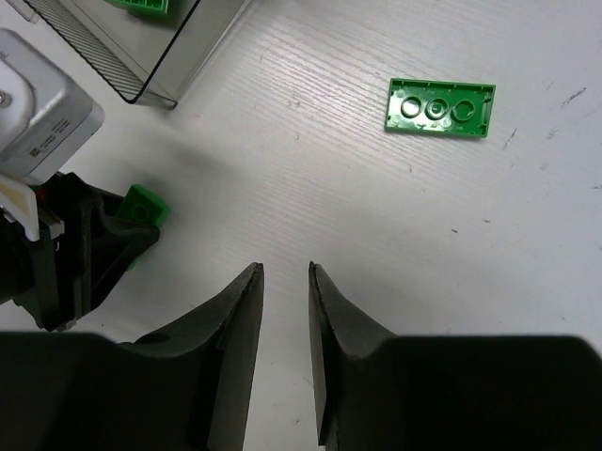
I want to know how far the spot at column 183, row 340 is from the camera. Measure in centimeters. The spot at column 183, row 340 sits about 7.3 centimeters away.
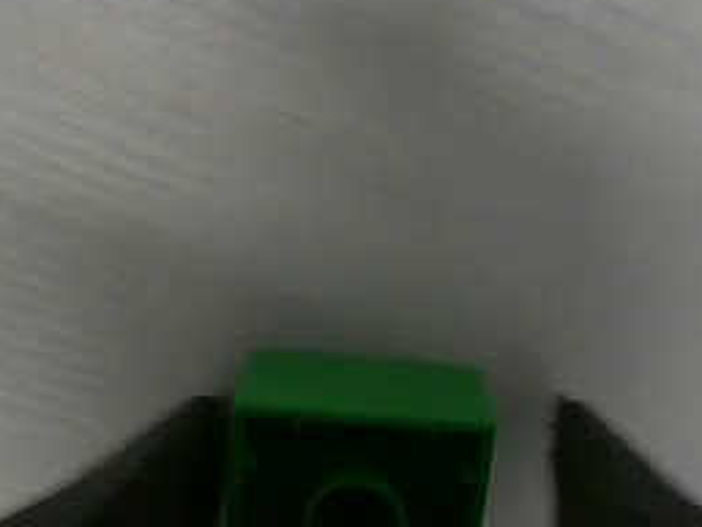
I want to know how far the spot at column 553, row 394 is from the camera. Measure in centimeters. The spot at column 553, row 394 sits about 15.1 centimeters away.
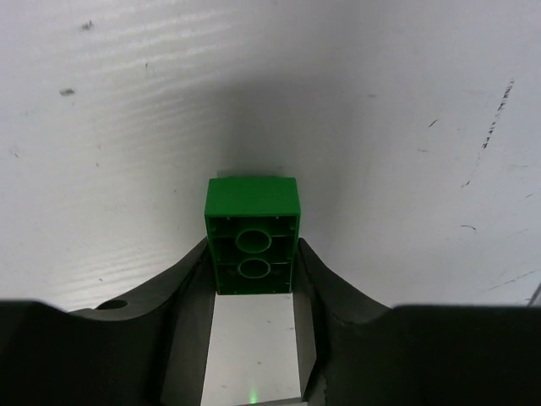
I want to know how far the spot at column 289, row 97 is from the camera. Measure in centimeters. The spot at column 289, row 97 sits about 10.5 centimeters away.
